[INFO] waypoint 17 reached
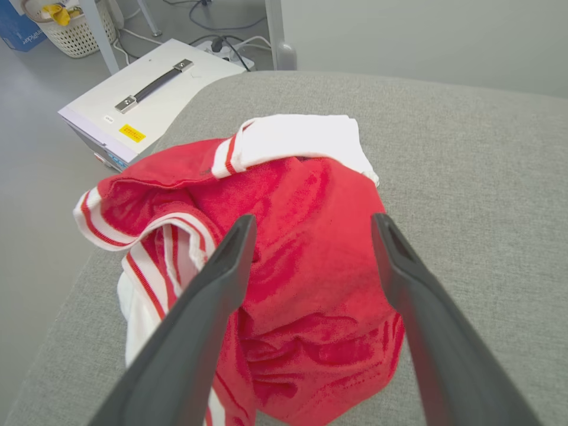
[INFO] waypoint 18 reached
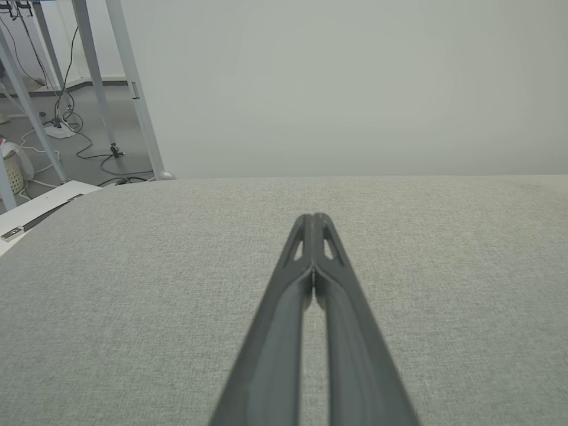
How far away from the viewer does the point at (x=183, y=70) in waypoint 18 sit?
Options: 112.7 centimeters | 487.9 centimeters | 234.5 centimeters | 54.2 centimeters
54.2 centimeters

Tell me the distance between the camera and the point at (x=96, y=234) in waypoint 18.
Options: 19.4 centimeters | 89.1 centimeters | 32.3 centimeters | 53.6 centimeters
32.3 centimeters

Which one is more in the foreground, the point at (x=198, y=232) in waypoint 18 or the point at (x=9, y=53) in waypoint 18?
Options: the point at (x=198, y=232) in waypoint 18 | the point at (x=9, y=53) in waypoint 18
the point at (x=198, y=232) in waypoint 18

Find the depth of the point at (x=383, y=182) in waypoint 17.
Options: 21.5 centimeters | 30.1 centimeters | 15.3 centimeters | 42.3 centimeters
21.5 centimeters

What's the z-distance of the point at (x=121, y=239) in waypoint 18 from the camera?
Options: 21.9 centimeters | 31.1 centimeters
31.1 centimeters

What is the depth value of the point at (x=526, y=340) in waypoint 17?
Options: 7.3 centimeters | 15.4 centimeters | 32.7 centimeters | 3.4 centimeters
15.4 centimeters

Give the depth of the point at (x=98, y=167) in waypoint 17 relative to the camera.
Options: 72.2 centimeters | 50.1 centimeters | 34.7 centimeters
72.2 centimeters

